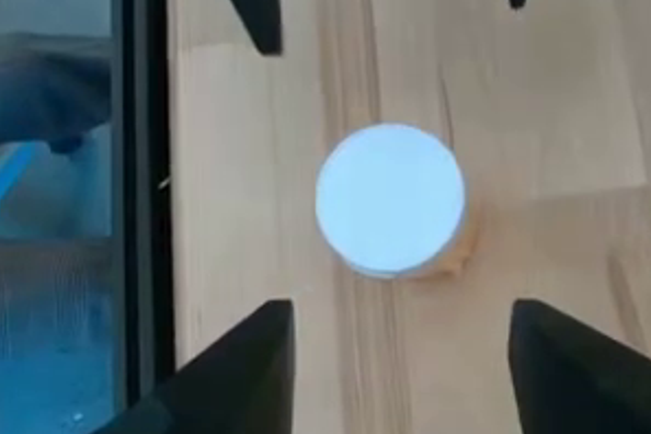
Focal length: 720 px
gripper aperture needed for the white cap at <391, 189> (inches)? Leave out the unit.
1.8
